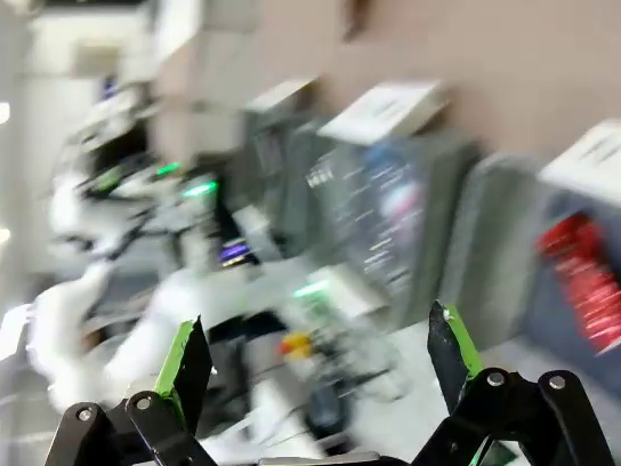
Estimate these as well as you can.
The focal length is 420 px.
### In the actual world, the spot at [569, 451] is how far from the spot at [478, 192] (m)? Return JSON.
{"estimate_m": 0.266}

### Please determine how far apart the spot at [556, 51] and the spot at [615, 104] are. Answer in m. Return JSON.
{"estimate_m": 0.080}

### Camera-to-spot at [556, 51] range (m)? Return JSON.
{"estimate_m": 0.310}

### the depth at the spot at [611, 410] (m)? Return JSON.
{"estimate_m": 0.274}

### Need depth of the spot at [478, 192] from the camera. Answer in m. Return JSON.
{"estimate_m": 0.311}

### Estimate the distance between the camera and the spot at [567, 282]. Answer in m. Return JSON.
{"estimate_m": 0.329}

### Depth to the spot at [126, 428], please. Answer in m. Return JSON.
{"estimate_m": 0.091}

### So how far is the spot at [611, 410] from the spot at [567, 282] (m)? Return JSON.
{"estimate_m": 0.128}

